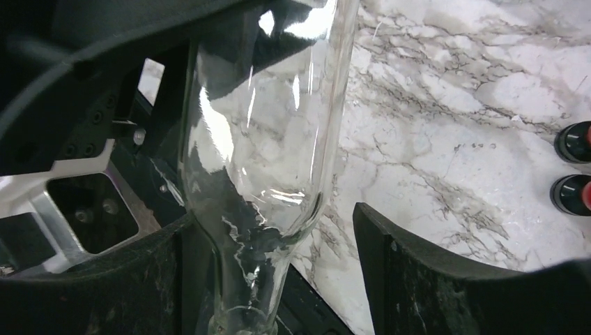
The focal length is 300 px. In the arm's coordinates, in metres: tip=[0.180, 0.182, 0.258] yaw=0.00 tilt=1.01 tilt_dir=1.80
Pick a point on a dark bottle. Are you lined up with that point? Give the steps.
Dark bottle: at (571, 188)
Spot straight below the gripper: (362, 202)
Error right in the picture: about 0.205 m
Error up in the picture: about 0.012 m
Picture right, in the arm's axes = (cos(yaw), sin(yaw)) = (cos(0.00), sin(0.00)) = (1.000, 0.000)
Picture up, in the arm's axes = (-sin(yaw), cos(yaw)) = (0.000, 1.000)
Move = error right * picture right + error up * picture up = 0.205 * (1.000, 0.000) + 0.012 * (0.000, 1.000) = (0.205, 0.012) m
Target = tip + move = (0.180, 0.182) + (0.205, 0.012) = (0.385, 0.194) m
Length of the move = sqrt(0.205^2 + 0.012^2) = 0.205 m
Lined up (within 0.02 m)? 0.205 >= 0.02, so no
